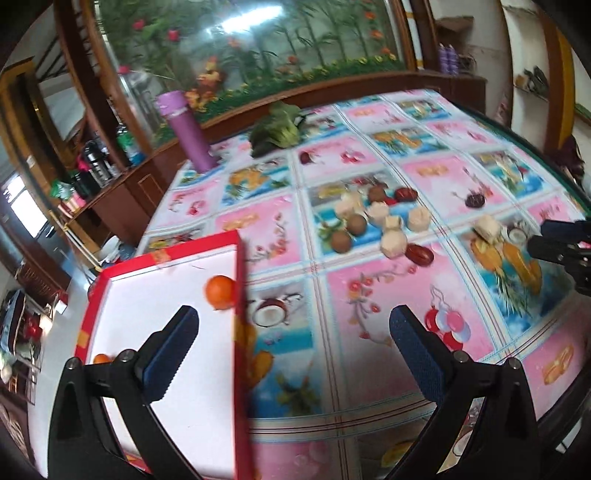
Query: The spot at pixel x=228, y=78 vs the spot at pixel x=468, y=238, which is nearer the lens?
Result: The spot at pixel x=468, y=238, by the look of it.
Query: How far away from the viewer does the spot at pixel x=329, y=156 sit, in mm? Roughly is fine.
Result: Around 371 mm.
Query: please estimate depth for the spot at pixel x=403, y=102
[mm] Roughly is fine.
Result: Somewhere near 464 mm.
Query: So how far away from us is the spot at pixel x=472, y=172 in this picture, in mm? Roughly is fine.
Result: 247 mm, roughly.
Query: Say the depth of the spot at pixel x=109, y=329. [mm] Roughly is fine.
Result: About 222 mm from the camera.
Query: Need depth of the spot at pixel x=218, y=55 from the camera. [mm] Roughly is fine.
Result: About 887 mm.
